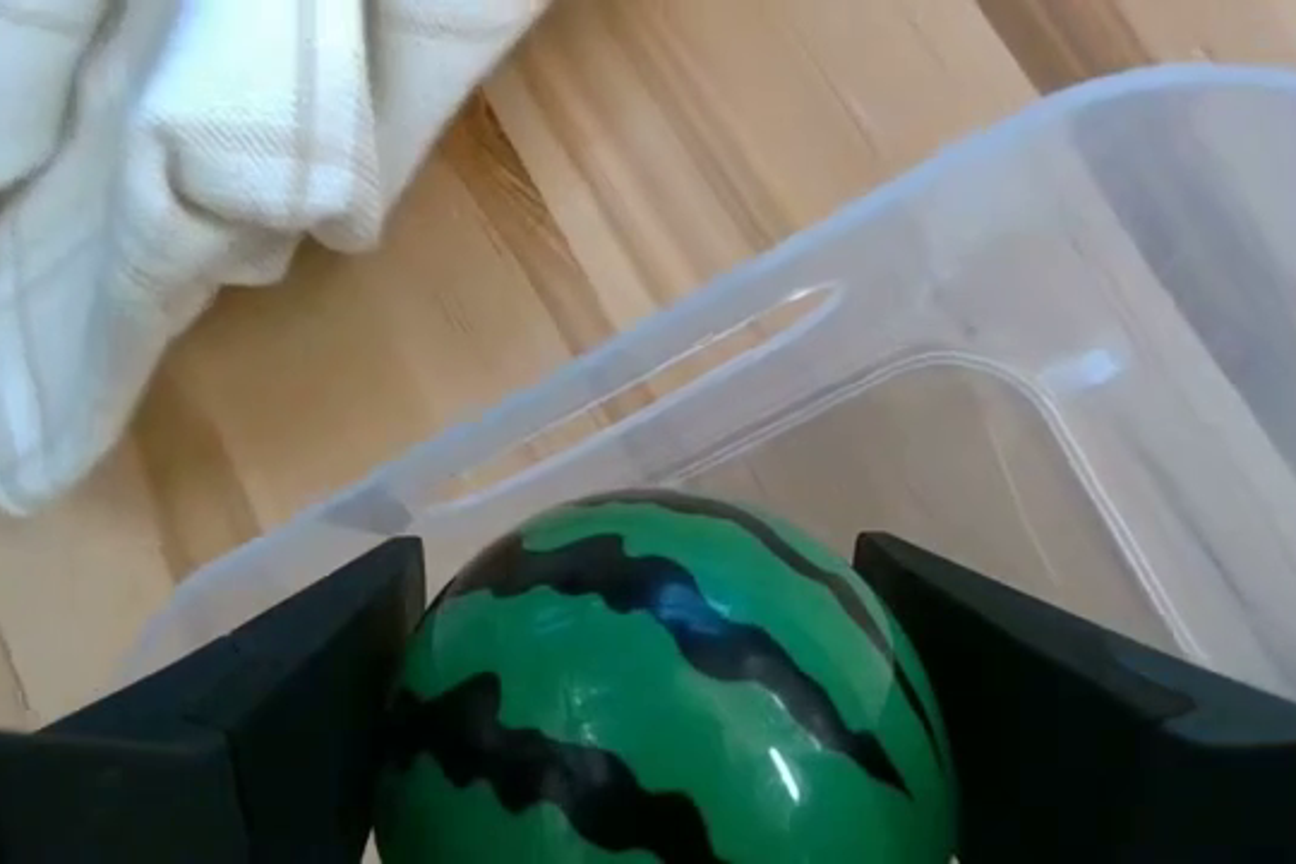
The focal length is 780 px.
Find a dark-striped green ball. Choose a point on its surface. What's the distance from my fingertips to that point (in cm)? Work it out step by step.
Where the fingertips would meet: at (649, 570), depth ≈ 10.9 cm
Dark-striped green ball: at (663, 706), depth ≈ 6.6 cm
Ahead = object depth - fingertip depth = 6.6 - 10.9 = -4.3 cm
Right of the fingertips ≈ -0.3 cm
Down from the fingertips ≈ 0.4 cm
Total distance = √(ahead² + right² + down²) = √((-4.3)² + (-0.3)² + 0.4²) = 4.3 cm
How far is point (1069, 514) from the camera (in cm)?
13.7
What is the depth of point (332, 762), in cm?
7.6
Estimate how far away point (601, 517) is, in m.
0.08
